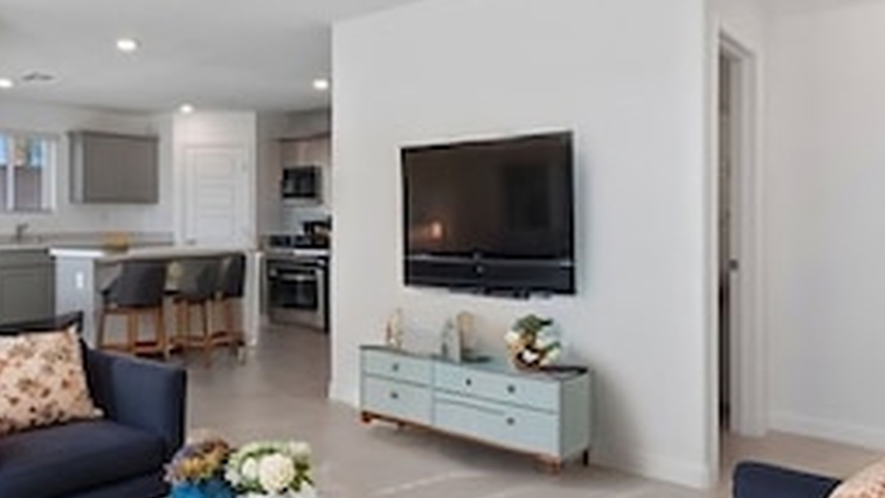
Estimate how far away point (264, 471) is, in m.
1.914
